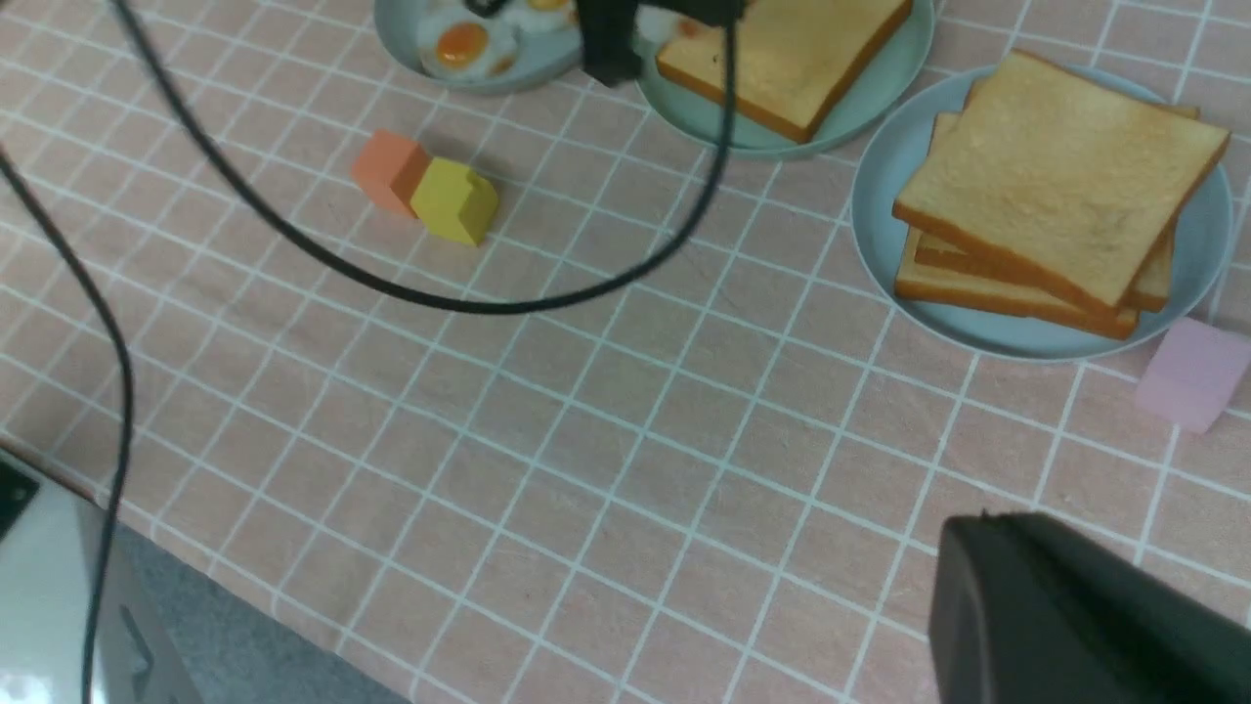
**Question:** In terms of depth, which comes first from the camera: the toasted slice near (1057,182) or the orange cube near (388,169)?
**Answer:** the toasted slice

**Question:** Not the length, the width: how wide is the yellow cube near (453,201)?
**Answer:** about 47 mm

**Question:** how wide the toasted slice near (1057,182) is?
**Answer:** about 109 mm

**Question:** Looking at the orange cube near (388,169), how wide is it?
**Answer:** about 41 mm

